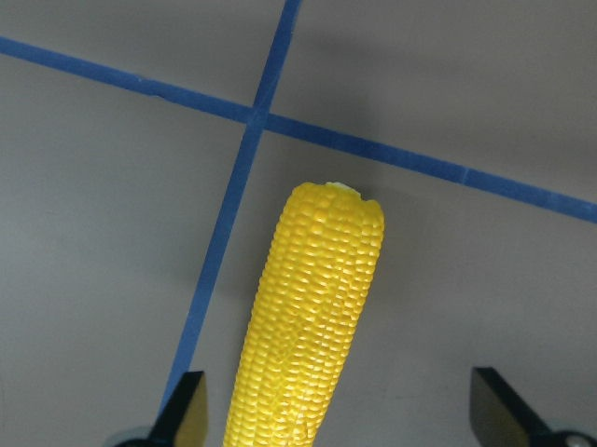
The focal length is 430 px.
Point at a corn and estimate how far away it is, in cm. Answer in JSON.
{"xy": [326, 244], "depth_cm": 19.1}
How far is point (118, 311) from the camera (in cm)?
24.6
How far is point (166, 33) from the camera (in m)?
0.248
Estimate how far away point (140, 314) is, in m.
0.244
